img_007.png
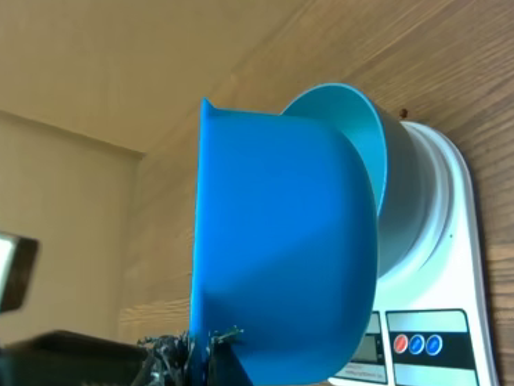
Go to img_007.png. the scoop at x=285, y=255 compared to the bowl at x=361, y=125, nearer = scoop
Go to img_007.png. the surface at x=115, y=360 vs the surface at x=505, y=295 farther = surface at x=505, y=295
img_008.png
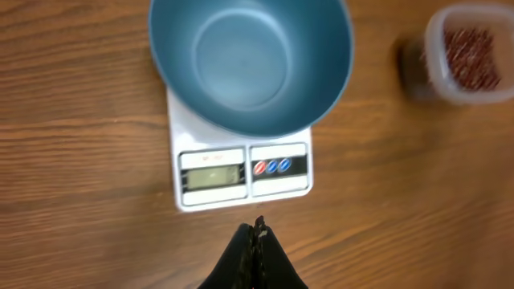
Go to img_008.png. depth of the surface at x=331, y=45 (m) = 0.242
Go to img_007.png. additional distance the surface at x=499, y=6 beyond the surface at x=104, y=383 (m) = 0.160
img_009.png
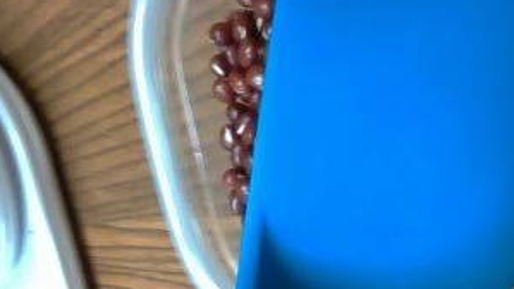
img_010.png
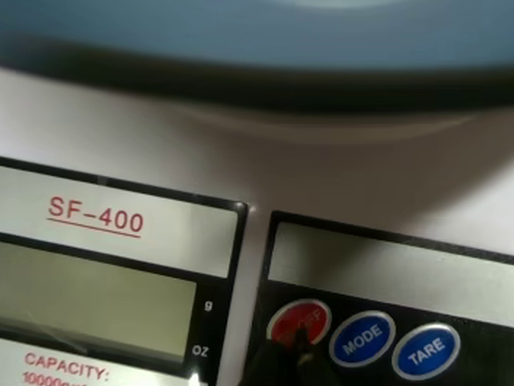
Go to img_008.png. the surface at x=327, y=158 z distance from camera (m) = 0.327
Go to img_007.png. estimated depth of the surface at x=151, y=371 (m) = 0.075
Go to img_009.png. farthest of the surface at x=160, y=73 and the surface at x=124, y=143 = surface at x=124, y=143
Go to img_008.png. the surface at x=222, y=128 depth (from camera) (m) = 0.191
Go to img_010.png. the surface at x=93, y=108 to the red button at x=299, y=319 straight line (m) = 0.067
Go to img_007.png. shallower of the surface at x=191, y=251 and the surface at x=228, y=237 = surface at x=228, y=237
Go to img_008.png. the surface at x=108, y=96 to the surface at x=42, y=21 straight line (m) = 0.092
